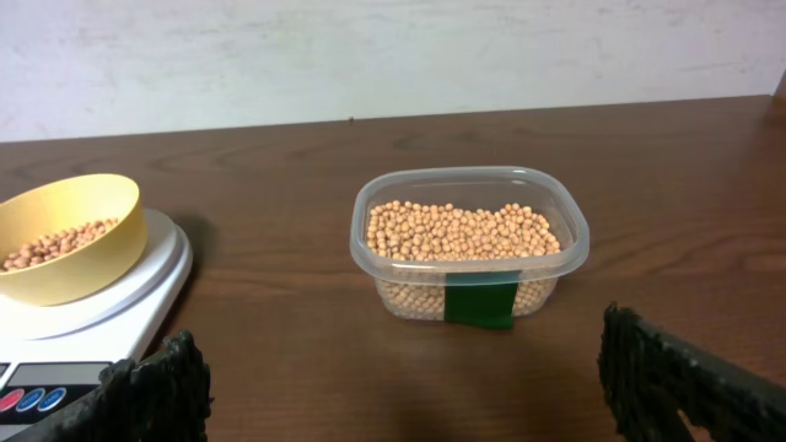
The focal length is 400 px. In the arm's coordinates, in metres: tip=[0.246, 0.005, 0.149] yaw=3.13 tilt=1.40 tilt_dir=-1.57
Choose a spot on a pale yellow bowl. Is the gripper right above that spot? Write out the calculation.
Pale yellow bowl: pixel (86, 198)
Spot straight below the gripper: below the picture
Gap right in the picture ≈ -0.265 m
Gap up in the picture ≈ 0.227 m
Picture right, in the arm's axes = (cos(yaw), sin(yaw)) = (cos(3.13), sin(3.13)) = (-1.000, 0.012)
Picture up, in the arm's axes = (-sin(yaw), cos(yaw)) = (-0.012, -1.000)
Move = gap right · picture right + gap up · picture up = -0.265 · (-1.000, 0.012) + 0.227 · (-0.012, -1.000) = (0.262, -0.230) m
Target = tip + move = (0.246, 0.005) + (0.262, -0.230) = (0.508, -0.225) m
Length of the move = √(0.262² + (-0.230)²) = 0.349 m
Lined up (within 0.02 m)? 0.349 ≥ 0.02, so no
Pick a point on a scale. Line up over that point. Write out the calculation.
Scale: pixel (64, 341)
Spot straight below the gripper: below the picture
Gap right in the picture ≈ -0.233 m
Gap up in the picture ≈ 0.117 m
Picture right, in the arm's axes = (cos(yaw), sin(yaw)) = (cos(3.13), sin(3.13)) = (-1.000, 0.012)
Picture up, in the arm's axes = (-sin(yaw), cos(yaw)) = (-0.012, -1.000)
Move = gap right · picture right + gap up · picture up = -0.233 · (-1.000, 0.012) + 0.117 · (-0.012, -1.000) = (0.232, -0.120) m
Target = tip + move = (0.246, 0.005) + (0.232, -0.120) = (0.478, -0.115) m
Length of the move = √(0.232² + (-0.120)²) = 0.261 m
Lined up before the move (within 0.02 m)? 0.261 ≥ 0.02, so no
